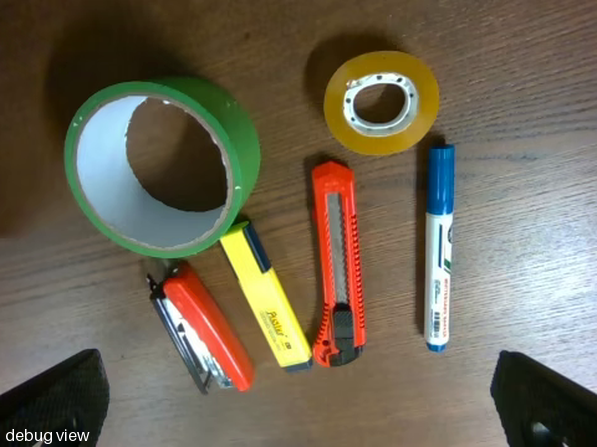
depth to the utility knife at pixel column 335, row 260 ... 255mm
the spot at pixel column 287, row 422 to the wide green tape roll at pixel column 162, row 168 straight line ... 224mm
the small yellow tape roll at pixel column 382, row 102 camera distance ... 220mm
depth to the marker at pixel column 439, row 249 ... 237mm
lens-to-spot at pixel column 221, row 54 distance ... 220mm
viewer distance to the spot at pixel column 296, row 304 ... 280mm
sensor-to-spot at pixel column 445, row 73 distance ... 212mm
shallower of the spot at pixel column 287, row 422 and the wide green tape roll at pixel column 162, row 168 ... The wide green tape roll at pixel column 162, row 168
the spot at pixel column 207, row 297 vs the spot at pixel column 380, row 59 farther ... The spot at pixel column 207, row 297
